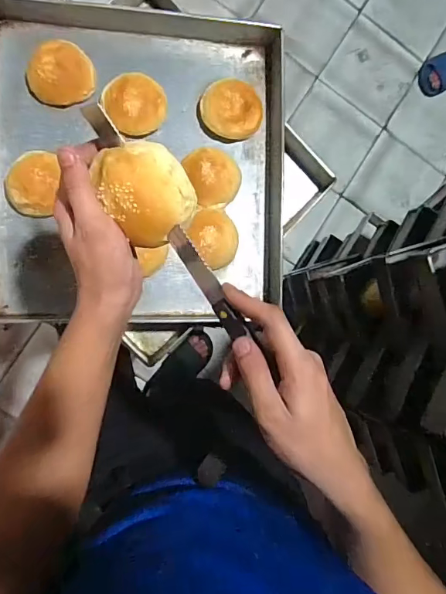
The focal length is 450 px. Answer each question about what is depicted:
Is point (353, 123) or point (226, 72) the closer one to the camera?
point (226, 72)

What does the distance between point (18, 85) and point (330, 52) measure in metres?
1.401

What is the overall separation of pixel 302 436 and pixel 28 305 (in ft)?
1.699

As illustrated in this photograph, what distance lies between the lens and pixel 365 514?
36.1 cm

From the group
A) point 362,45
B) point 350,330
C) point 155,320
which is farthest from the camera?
point 362,45

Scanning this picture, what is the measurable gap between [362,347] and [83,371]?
670 mm

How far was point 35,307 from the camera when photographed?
0.710 meters

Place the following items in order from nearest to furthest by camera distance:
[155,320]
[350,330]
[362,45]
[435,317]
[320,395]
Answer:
[320,395] → [435,317] → [155,320] → [350,330] → [362,45]

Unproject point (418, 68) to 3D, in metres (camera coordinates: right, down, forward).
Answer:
(0.755, -0.884, 1.674)

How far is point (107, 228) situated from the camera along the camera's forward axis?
0.357 meters

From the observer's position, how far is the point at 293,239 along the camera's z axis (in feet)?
5.213

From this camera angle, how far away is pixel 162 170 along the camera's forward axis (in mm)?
354

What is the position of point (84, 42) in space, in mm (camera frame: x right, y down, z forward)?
(-215, -398, 693)

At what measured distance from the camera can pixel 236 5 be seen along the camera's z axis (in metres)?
1.613

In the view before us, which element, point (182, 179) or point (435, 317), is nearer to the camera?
point (182, 179)

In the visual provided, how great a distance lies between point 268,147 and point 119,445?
1.706 feet

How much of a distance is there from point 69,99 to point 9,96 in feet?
0.329

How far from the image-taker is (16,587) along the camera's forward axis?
1.112ft

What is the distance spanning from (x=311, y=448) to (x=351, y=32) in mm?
1739

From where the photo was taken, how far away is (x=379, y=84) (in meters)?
1.661

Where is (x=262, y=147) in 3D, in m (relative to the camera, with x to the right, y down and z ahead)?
(0.066, -0.251, 0.740)

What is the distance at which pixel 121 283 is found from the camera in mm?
375
